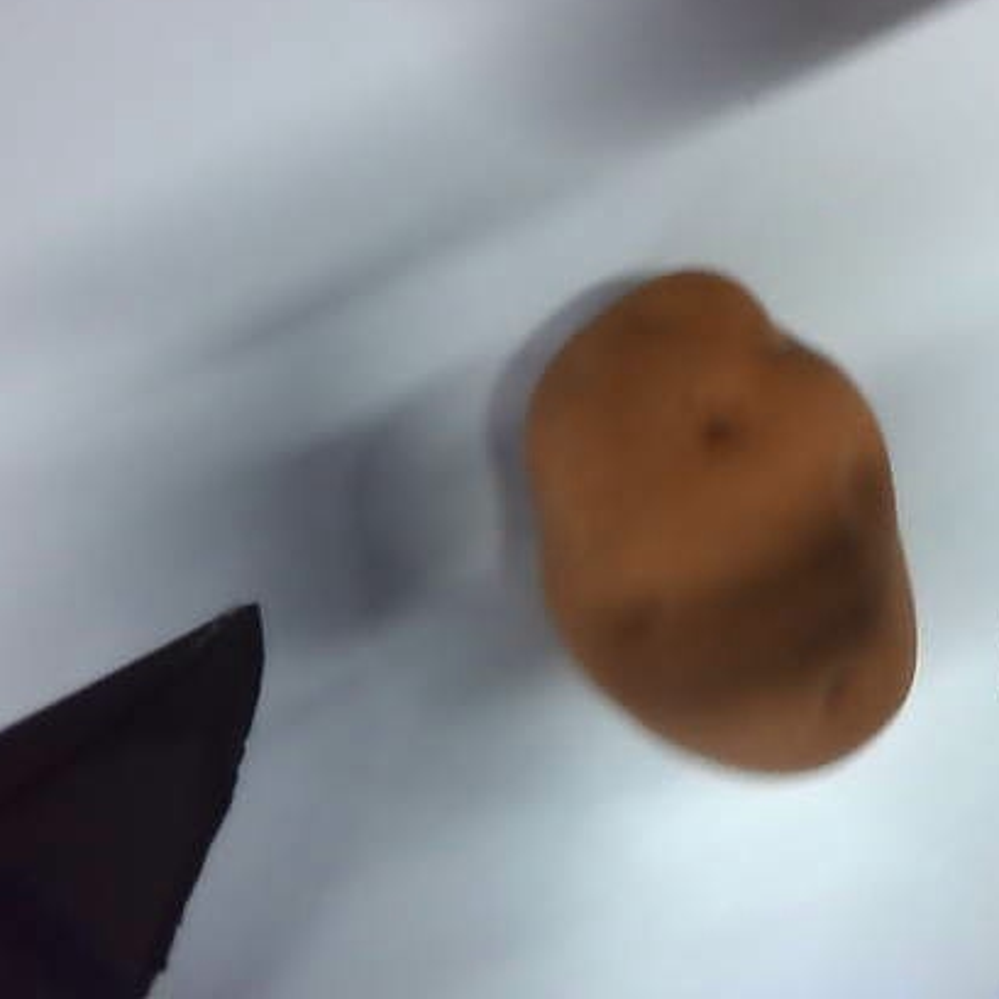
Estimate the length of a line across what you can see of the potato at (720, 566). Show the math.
Physical size ≈ 9.4 cm
Opposite edges: (671, 272), (755, 773)
Size in pixels = √((755 - 671)² + (773 - 272)²) = 508 px
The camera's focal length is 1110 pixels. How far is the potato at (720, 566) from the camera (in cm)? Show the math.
Distance = focal length × physical size / size in pixels = 1110 × 9.4 / 508 = 20.5 cm
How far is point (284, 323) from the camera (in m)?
0.240
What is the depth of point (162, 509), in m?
0.234
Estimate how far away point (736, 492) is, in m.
0.189
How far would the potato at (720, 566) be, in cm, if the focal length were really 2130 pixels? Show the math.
Distance = focal length × physical size / size in pixels = 2130 × 9.4 / 508 = 39.4 cm
